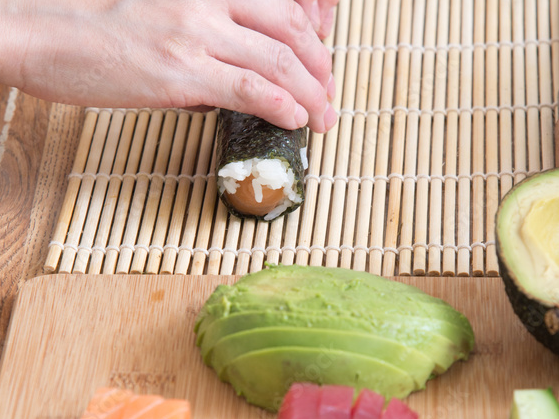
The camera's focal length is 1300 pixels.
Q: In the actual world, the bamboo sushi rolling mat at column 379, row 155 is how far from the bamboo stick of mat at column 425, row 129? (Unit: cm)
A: Measured point to point, the bamboo sushi rolling mat at column 379, row 155 and the bamboo stick of mat at column 425, row 129 are 2.6 centimeters apart.
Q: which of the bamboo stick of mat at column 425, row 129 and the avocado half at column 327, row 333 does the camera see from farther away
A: Of the bamboo stick of mat at column 425, row 129 and the avocado half at column 327, row 333, the one sitting further away is the bamboo stick of mat.
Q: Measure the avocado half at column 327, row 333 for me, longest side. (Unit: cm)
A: Tip to tip, the avocado half at column 327, row 333 measures about 10.0 centimeters.
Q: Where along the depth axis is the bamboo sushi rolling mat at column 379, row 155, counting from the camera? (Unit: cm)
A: From the lens, the bamboo sushi rolling mat at column 379, row 155 is about 57.3 centimeters away.
